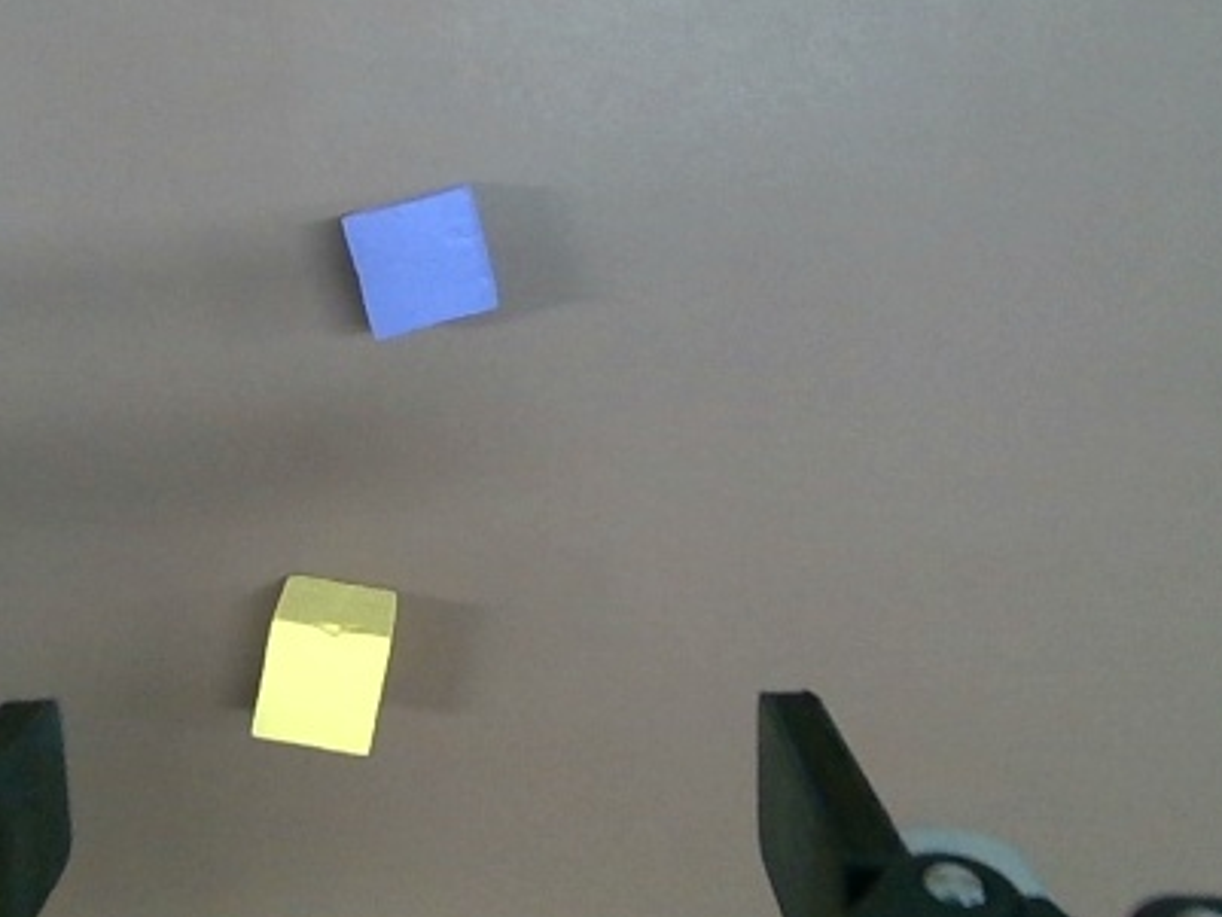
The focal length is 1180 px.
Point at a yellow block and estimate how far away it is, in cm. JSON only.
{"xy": [333, 629], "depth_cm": 56.9}
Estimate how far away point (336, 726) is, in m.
0.57
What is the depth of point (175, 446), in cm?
61.4
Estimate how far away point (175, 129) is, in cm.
59.2
